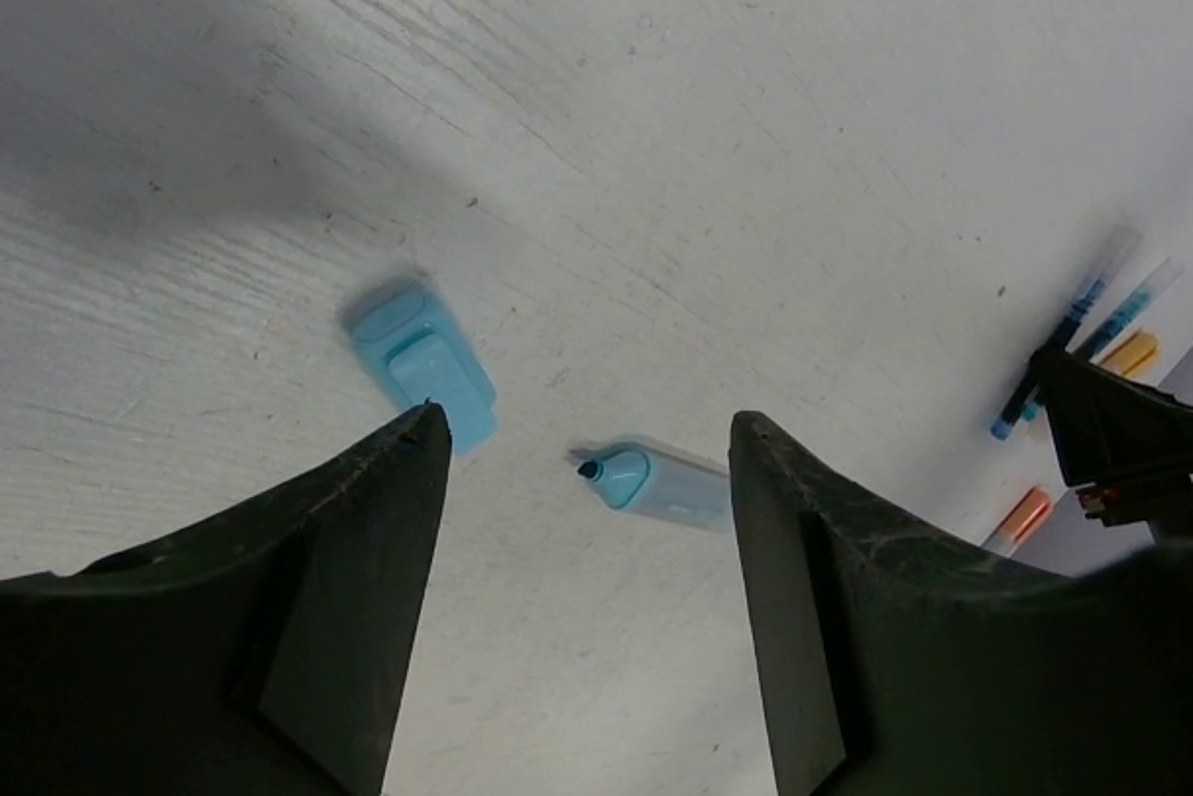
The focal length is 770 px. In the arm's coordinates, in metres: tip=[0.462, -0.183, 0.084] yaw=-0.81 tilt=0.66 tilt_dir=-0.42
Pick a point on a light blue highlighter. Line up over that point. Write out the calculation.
Light blue highlighter: at (413, 346)
Where the gripper would land: (439, 275)
Gap right in the picture ≈ -0.015 m
Gap up in the picture ≈ -0.007 m
Picture right, in the arm's axes = (cos(yaw), sin(yaw)) = (cos(-0.81), sin(-0.81)) = (0.689, -0.724)
Picture up, in the arm's axes = (-sin(yaw), cos(yaw)) = (0.724, 0.689)
Move = gap right × picture right + gap up × picture up = -0.015 × (0.689, -0.724) + (-0.007) × (0.724, 0.689) = (-0.015, 0.006) m
New position = tip + move = (0.462, -0.183) + (-0.015, 0.006) = (0.447, -0.177) m
Length of the move = √((-0.015)² + 0.006²) = 0.016 m
Already lined up (within 0.02 m)? 0.016 < 0.02, so yes
